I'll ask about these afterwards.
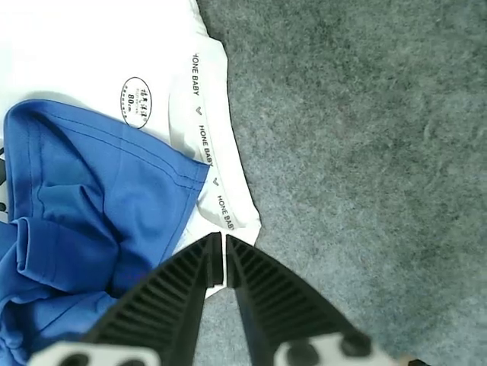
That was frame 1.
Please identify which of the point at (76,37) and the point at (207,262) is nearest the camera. point at (207,262)
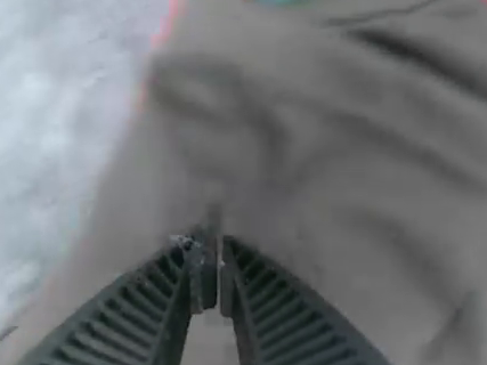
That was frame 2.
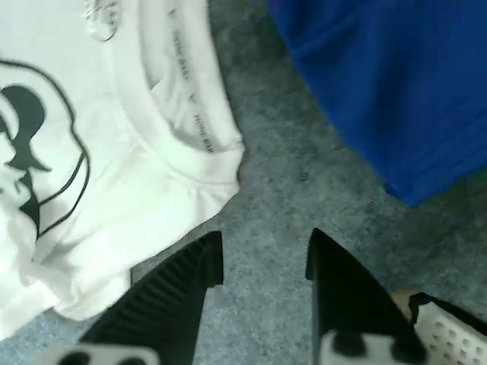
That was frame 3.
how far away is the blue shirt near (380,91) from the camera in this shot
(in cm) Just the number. 19.3
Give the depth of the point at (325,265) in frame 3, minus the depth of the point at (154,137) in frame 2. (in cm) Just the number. -5.4
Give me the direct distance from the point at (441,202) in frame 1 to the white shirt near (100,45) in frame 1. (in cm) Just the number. 24.3
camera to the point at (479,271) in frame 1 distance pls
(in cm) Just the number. 23.6
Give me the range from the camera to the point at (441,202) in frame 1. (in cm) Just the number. 22.8
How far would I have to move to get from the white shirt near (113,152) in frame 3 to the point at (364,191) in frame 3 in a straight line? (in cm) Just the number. 16.3
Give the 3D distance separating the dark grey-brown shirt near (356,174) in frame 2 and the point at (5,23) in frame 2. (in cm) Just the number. 11.9
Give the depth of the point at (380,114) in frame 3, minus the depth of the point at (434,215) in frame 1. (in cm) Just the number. -3.5
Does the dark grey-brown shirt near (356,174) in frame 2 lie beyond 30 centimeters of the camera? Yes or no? No
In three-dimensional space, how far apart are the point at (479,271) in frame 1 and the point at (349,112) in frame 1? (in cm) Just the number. 14.3
